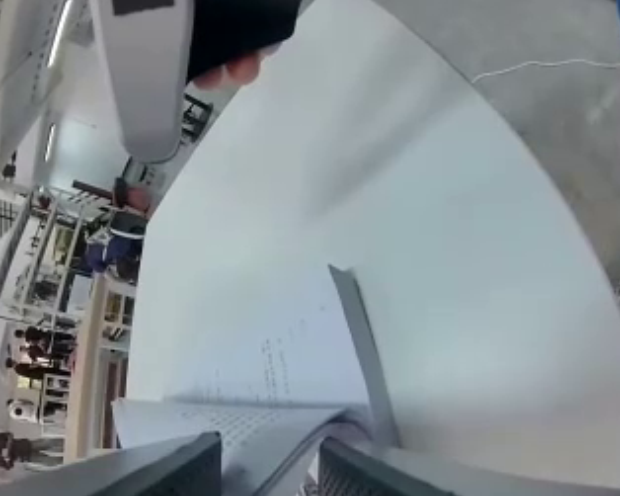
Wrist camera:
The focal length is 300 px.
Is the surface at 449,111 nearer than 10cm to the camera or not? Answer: no
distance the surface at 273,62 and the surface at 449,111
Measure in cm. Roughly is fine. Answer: 29
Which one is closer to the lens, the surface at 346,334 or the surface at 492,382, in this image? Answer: surface at 492,382
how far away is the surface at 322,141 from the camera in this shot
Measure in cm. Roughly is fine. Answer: 23
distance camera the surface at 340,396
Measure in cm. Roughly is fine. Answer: 13
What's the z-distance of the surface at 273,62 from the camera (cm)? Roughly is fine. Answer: 37
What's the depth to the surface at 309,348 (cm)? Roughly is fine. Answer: 15
